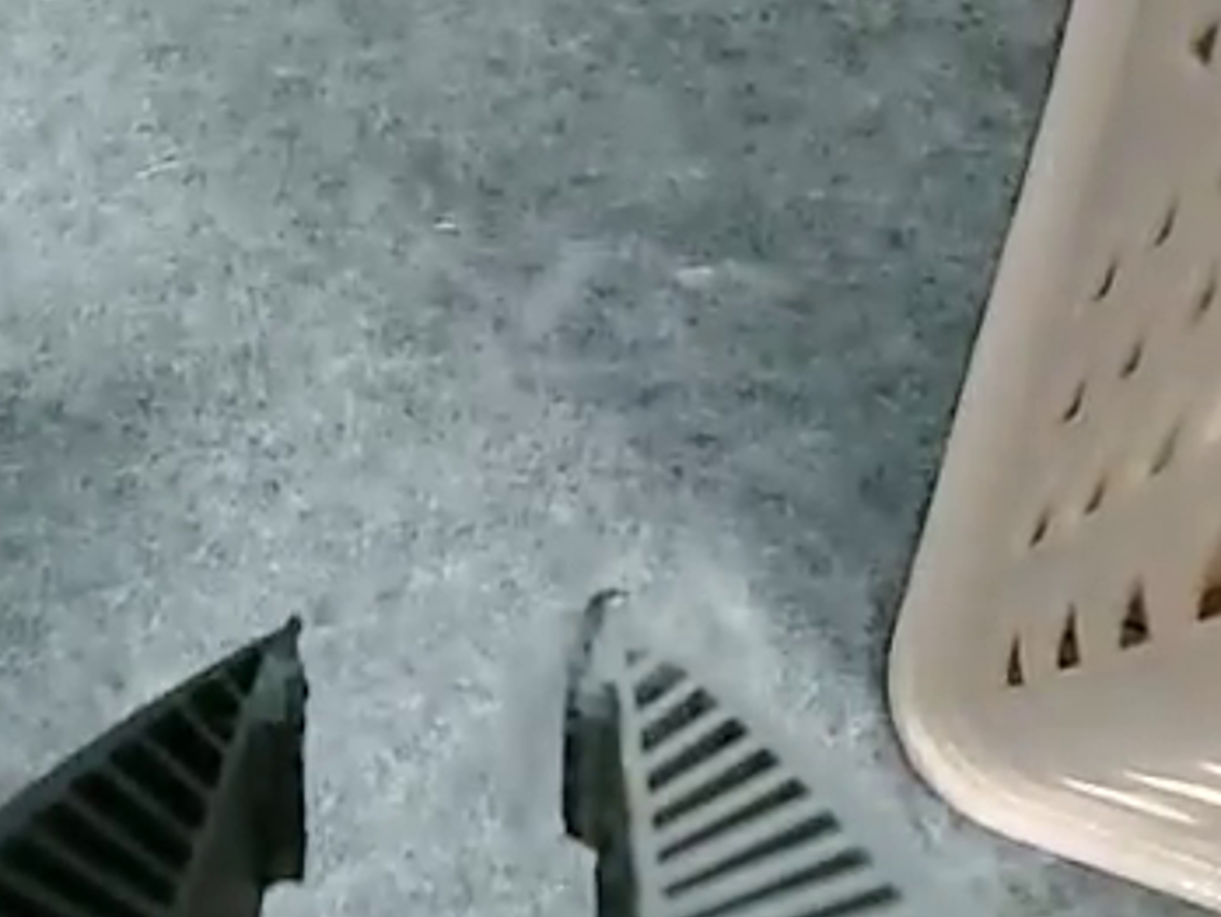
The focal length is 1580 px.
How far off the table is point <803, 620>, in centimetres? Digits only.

0.0

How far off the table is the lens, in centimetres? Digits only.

20.4

